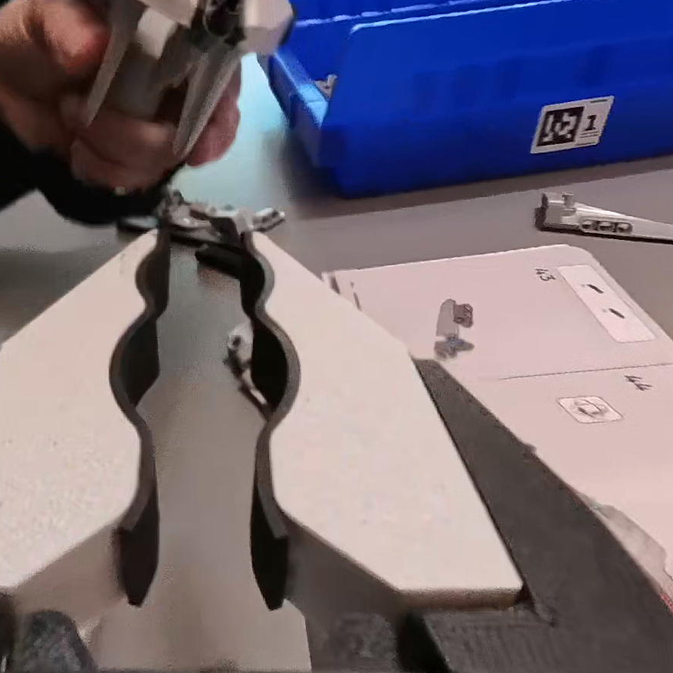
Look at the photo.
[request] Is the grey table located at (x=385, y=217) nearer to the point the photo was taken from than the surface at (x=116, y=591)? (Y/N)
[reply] N.
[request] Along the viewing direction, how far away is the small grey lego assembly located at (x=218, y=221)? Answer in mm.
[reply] 336 millimetres.
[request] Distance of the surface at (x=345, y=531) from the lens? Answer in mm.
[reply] 72 millimetres.
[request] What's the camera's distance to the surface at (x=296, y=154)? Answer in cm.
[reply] 42.1 centimetres.
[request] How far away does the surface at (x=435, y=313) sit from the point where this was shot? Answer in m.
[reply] 0.296 metres.
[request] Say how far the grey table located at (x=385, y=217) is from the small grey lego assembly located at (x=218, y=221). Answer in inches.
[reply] 3.7 inches.
